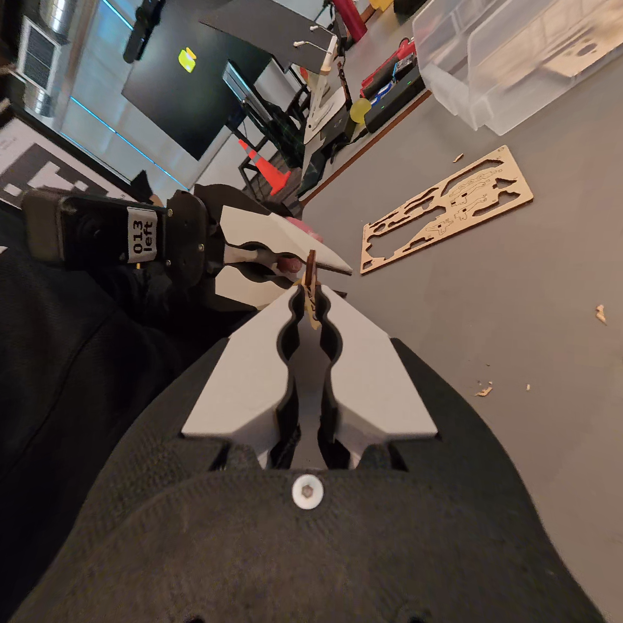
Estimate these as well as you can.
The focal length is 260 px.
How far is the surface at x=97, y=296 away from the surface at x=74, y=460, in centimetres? approx. 16.3 cm
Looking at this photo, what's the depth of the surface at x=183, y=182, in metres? approx. 4.707 m
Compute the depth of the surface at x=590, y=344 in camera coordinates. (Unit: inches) approx. 5.8 in
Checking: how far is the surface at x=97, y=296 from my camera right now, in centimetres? approx. 27.2 cm
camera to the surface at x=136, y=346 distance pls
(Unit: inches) approx. 10.2 in
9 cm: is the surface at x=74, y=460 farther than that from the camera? yes
